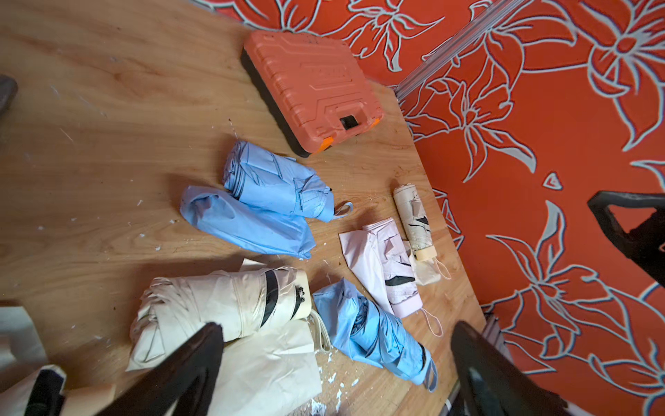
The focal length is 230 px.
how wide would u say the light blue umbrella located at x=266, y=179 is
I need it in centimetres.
Best guess: 7.4 centimetres.

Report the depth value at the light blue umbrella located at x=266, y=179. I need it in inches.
Close to 11.3 inches.

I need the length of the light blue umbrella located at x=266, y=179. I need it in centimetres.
Somewhere around 16.0 centimetres.

